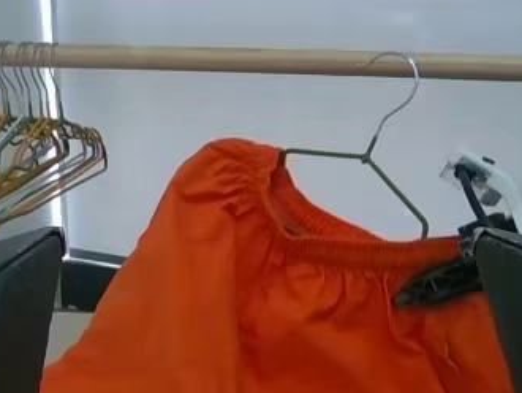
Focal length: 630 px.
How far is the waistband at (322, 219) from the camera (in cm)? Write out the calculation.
Physical size ~ 12.9 cm
Edges: (257, 187), (420, 268)
Size in pixels = sqrt((420 - 257)**2 + (268 - 187)**2) = 182 px
Depth = focal length * physical size / size in pixels = 630 * 12.9 / 182 = 44.7 cm
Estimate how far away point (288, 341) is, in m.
0.45
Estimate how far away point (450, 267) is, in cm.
42.6
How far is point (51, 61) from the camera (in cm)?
73.2
